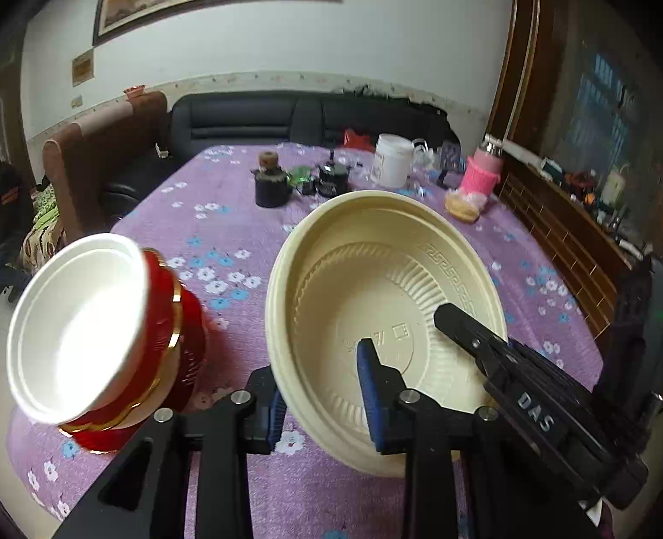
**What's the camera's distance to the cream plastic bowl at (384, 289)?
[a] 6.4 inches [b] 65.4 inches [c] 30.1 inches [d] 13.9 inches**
[a]

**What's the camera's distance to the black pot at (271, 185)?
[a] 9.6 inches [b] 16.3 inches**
[b]

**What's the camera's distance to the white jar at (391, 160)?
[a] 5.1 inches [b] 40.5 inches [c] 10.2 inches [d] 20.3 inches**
[d]

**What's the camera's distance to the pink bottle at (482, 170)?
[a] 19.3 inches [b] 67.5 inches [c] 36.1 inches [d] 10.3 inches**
[a]

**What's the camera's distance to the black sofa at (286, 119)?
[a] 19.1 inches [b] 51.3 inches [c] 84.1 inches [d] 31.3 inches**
[b]

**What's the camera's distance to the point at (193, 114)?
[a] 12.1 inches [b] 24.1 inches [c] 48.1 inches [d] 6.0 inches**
[c]

